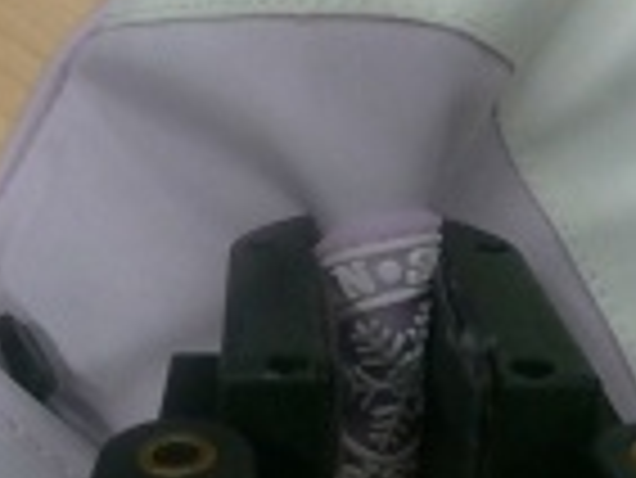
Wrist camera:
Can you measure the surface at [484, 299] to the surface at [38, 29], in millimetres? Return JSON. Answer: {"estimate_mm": 201}
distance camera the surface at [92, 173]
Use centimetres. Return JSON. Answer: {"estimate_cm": 11.9}
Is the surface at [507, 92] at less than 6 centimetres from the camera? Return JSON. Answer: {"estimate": false}
